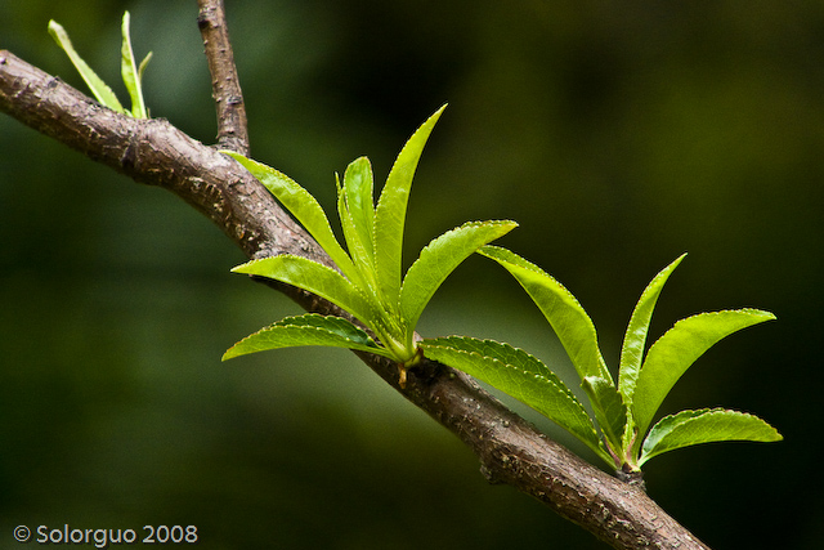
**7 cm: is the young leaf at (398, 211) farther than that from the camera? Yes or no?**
Yes

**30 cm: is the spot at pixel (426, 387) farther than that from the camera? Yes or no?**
No

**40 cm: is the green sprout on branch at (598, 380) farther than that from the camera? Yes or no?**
No

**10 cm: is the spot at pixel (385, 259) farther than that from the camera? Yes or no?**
Yes

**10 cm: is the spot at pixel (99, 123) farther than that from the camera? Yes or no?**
Yes

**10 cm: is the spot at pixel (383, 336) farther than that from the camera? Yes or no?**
Yes

